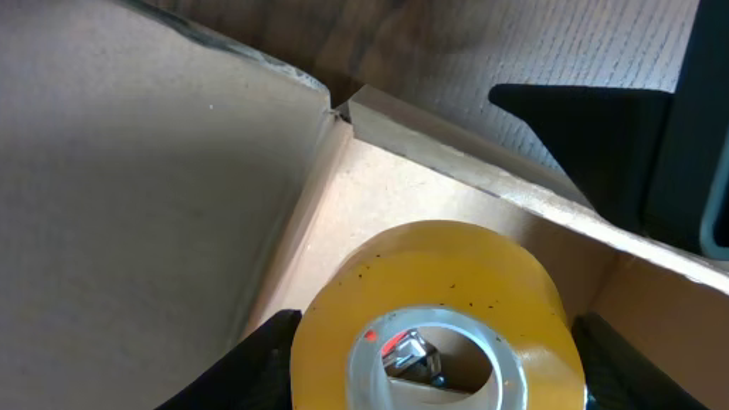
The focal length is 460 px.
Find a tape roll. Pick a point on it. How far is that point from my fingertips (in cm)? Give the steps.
Where the fingertips would meet: pixel (428, 336), depth ≈ 9.5 cm
Tape roll: pixel (437, 273), depth ≈ 7.6 cm
Ahead = object depth − fingertip depth = 7.6 − 9.5 = -1.9 cm
Right of the fingertips ≈ 0.2 cm
Down from the fingertips ≈ -1.7 cm
Straight-line distance = √(ahead² + right² + down²) = √((-1.9)² + 0.2² + (-1.7)²) = 2.6 cm
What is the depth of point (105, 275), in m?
0.09
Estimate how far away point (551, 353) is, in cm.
7.6
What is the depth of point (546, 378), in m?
0.08
